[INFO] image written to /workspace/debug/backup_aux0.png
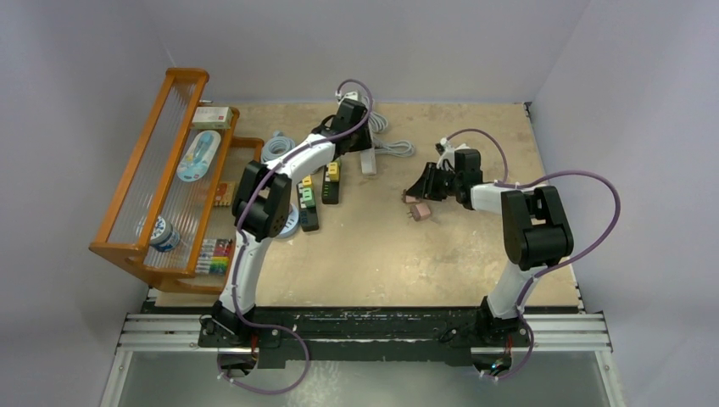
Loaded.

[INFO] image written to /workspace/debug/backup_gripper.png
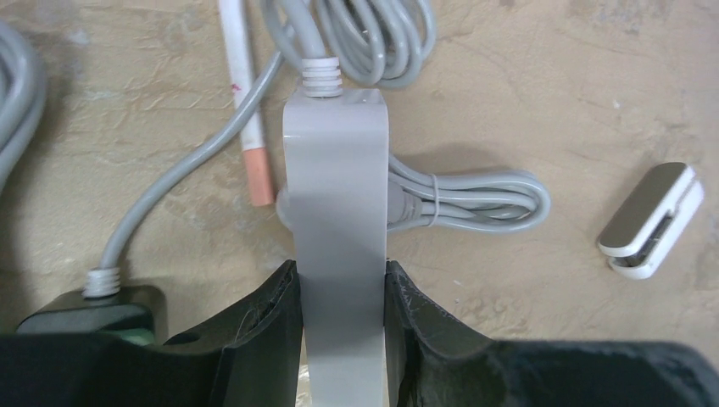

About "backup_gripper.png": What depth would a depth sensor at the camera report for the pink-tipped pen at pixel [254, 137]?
19.6 centimeters
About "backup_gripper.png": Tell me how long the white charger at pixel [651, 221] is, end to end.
10.4 centimeters
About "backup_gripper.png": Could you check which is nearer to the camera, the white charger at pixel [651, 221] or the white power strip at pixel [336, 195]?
the white power strip
